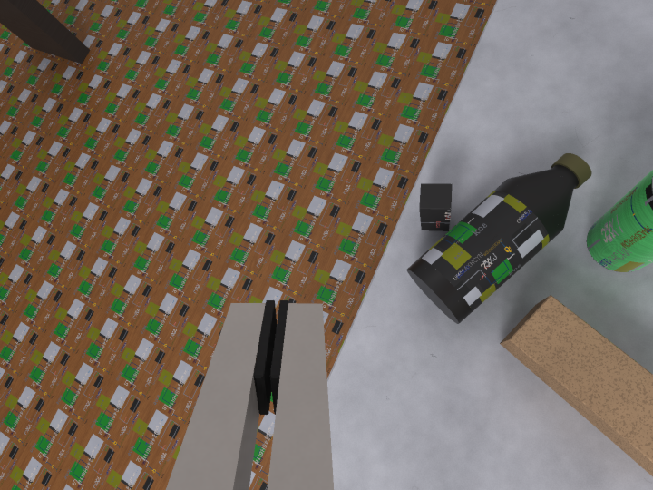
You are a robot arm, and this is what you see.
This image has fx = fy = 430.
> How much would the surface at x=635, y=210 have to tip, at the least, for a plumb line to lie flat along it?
0°
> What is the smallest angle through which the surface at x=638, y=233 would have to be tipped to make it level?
90°
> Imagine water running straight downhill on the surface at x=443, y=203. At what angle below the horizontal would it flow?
2°
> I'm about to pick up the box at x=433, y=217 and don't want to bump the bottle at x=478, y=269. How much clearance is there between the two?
0.007 m
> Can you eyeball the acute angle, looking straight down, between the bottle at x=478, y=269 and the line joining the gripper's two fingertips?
40°
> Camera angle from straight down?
21°
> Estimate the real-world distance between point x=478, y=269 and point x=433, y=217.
0.067 m
